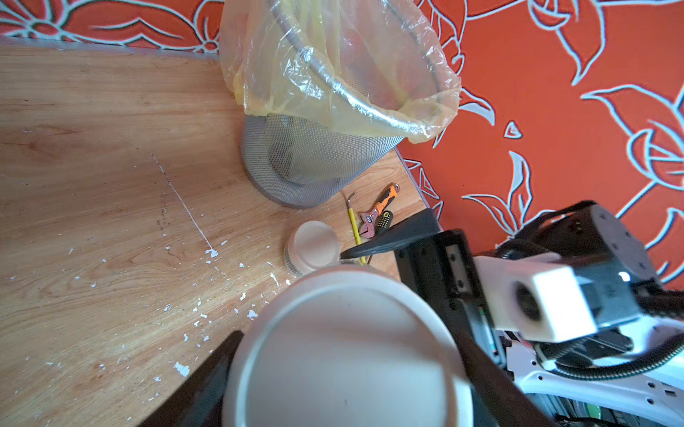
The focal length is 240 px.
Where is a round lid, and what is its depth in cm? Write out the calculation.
Location: (347, 354)
Edge pixels: (239, 346), (455, 346)
Size in pixels = 455 − 239 = 216 px
Actual size ≈ 7.0 cm
Distance = focal length × actual size / size in pixels = 240 × 7.0 / 216 = 7.8 cm
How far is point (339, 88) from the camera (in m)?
0.22
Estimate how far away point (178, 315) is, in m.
0.32
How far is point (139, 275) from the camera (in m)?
0.31
